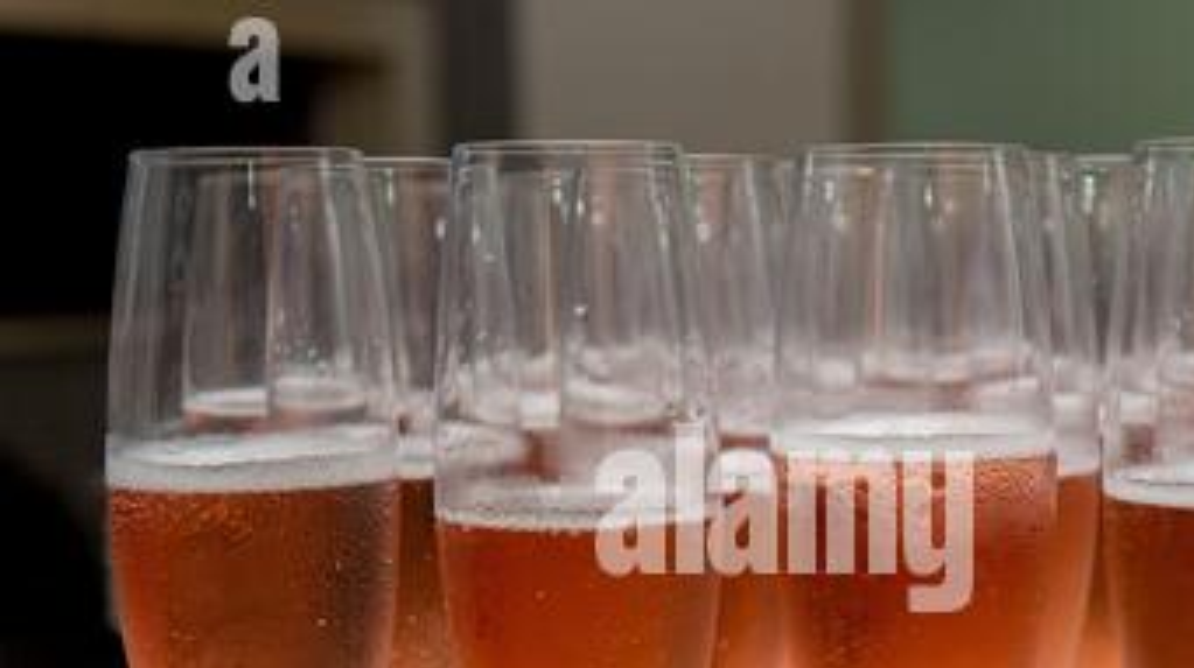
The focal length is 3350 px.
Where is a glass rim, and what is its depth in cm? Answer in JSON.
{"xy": [250, 155], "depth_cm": 69.8}
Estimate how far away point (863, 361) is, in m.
0.694
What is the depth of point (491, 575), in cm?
66.6
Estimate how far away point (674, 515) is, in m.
0.671
